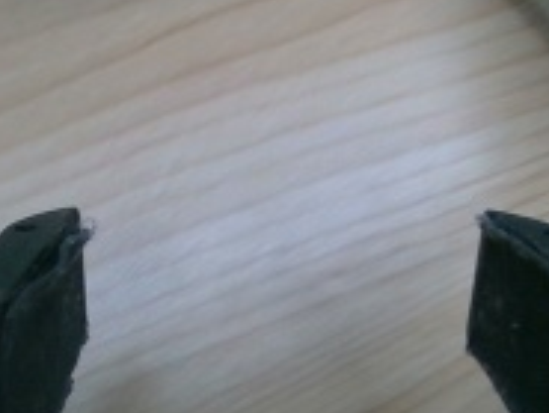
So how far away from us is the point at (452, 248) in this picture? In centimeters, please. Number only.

14

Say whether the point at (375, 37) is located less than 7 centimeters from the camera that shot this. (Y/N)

N

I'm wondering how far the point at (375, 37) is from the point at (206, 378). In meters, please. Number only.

0.10

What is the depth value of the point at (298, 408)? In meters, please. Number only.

0.12

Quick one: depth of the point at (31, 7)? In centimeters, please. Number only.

16

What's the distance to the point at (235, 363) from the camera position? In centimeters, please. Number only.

12

